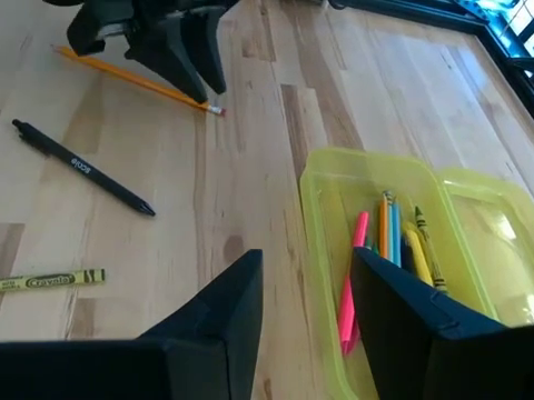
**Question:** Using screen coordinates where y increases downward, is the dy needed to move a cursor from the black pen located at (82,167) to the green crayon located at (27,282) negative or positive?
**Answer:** positive

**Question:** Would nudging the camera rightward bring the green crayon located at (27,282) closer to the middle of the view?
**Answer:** no

